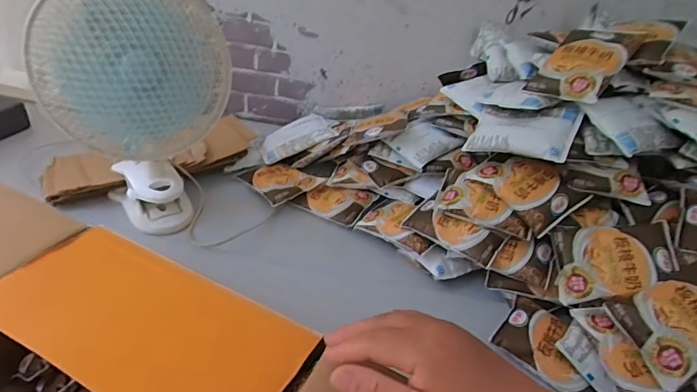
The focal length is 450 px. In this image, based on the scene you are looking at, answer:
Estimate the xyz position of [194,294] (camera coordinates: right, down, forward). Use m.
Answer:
(-0.145, 0.093, 0.430)

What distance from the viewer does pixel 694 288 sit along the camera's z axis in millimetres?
479

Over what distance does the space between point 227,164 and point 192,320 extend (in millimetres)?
390

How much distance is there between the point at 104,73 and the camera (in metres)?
0.477

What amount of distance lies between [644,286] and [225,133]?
640 mm

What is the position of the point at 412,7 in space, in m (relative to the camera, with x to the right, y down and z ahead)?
(0.113, -0.331, 0.800)

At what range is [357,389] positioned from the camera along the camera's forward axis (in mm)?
288

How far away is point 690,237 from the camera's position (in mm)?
550

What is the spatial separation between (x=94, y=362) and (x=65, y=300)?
7.3 cm

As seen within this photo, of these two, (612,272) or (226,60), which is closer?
(612,272)

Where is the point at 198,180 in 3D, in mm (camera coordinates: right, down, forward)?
(-245, -26, 747)

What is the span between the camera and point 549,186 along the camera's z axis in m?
0.574

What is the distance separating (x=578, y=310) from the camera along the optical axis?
0.516m

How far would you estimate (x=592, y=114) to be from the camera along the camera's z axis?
22.36 inches

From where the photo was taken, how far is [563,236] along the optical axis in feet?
1.813

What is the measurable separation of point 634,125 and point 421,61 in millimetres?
405

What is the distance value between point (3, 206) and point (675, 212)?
2.443ft

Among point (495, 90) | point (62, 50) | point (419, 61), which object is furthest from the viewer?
point (419, 61)

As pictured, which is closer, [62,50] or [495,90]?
[62,50]

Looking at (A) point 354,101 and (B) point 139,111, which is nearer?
(B) point 139,111

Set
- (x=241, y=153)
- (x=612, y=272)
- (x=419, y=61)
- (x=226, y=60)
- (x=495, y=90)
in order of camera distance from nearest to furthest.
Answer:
(x=612, y=272) < (x=226, y=60) < (x=495, y=90) < (x=241, y=153) < (x=419, y=61)

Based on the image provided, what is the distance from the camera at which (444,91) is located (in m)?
0.701

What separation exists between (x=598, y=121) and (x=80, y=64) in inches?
23.29
